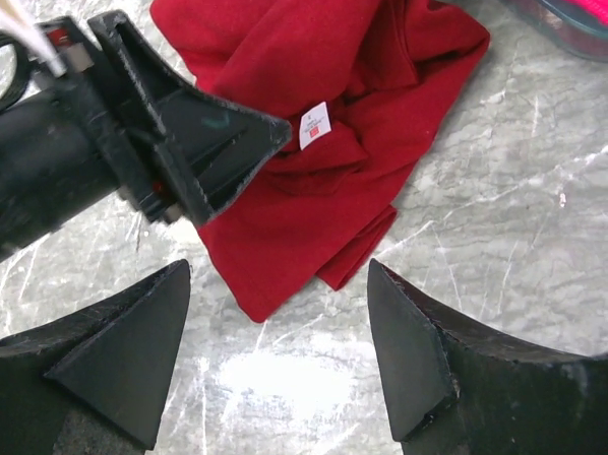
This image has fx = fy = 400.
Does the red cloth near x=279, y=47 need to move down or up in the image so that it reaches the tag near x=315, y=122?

down

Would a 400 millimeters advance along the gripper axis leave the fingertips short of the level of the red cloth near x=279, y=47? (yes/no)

no

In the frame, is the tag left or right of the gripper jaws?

right

